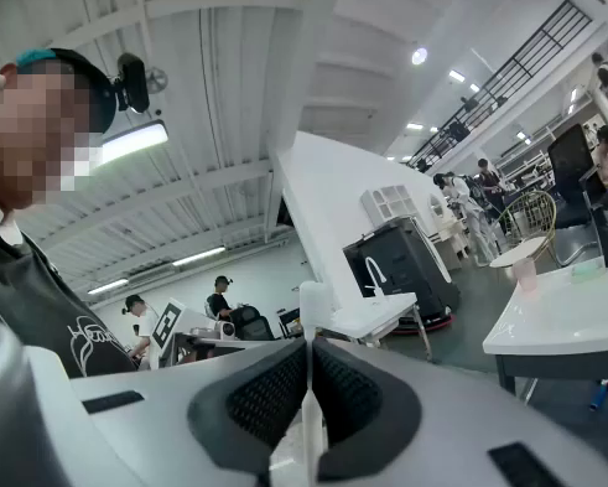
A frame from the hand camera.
Q: Looking at this photo, what's the depth of the spot at [139, 231]? In m, please. Format: JSON
A: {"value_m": 2.5}
Q: What's the depth to the spot at [337, 184]? In m, please. Format: JSON
A: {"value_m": 3.0}
Q: What's nearer the camera in this picture, the spot at [432, 267] or the spot at [166, 269]? Format: JSON
A: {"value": "spot at [432, 267]"}
Q: The spot at [385, 211] and the spot at [151, 291]: which of them is farther from the lens? Format: JSON
A: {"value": "spot at [151, 291]"}
Q: What depth does the camera see the spot at [301, 97] at? In m, please. Format: JSON
A: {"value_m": 1.4}
Q: Length of the straight line joining the spot at [385, 211] and the spot at [151, 291]? In m, please. Format: JSON
A: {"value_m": 5.3}
